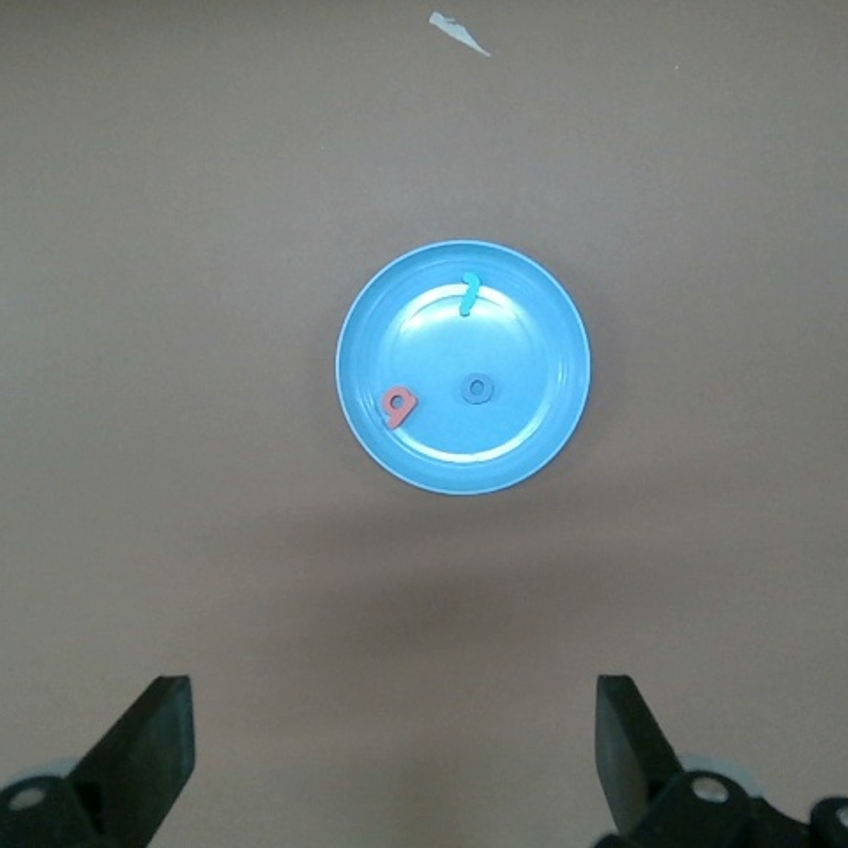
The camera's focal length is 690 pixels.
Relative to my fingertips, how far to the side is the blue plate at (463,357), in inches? 1.1 in to the right, roughly.
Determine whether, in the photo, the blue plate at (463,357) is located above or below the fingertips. The blue plate at (463,357) appears above the fingertips in the photo.
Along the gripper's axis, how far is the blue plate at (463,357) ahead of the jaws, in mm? Approx. 395 mm.
